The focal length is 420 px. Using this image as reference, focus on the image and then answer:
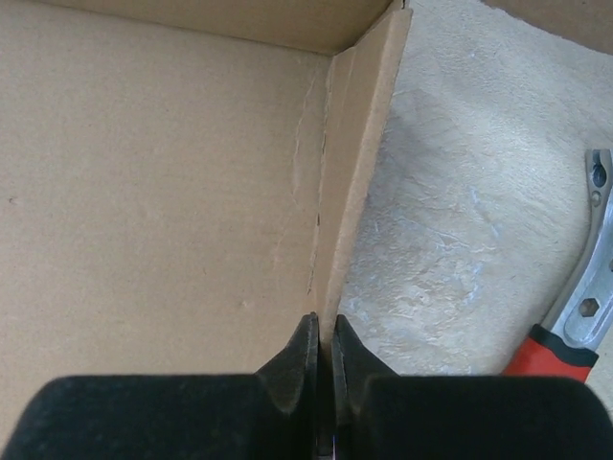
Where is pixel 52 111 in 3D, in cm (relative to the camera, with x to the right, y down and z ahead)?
(-9.4, -4.4, 16.0)

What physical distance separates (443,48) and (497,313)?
0.112 meters

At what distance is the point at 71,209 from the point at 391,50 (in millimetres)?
134

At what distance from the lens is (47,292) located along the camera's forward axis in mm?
171

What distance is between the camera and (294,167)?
0.535 ft

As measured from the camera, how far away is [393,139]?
164 millimetres

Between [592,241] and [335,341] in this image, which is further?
[592,241]

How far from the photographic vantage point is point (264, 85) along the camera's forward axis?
0.517 feet

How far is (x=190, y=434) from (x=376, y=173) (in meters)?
0.145

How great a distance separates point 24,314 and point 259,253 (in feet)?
0.320

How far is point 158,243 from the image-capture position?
16.7 centimetres

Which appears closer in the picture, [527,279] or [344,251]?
[344,251]

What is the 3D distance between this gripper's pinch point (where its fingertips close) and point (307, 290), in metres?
0.023

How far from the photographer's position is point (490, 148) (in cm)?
16.4

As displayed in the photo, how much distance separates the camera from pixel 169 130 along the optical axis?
6.33 inches

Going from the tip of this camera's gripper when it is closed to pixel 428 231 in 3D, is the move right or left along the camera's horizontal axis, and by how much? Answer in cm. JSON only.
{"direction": "right", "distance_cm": 4.4}

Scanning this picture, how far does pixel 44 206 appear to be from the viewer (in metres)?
0.165

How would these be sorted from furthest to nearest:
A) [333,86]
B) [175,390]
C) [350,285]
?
1. [350,285]
2. [333,86]
3. [175,390]

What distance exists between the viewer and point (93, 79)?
15.8cm

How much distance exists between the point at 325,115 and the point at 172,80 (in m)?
0.058

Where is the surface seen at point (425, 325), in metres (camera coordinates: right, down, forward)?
(0.052, 0.041, 0.176)

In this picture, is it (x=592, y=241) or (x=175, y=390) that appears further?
(x=592, y=241)

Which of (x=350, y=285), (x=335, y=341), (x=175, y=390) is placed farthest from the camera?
(x=350, y=285)

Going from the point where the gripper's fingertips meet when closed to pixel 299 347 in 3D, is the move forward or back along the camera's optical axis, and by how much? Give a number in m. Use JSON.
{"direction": "back", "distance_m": 0.043}

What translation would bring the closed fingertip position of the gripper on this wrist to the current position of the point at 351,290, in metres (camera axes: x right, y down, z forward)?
(0.012, -0.003, 0.027)

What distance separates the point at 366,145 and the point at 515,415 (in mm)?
81

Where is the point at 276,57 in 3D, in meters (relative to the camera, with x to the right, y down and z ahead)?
(-0.011, -0.064, 0.156)
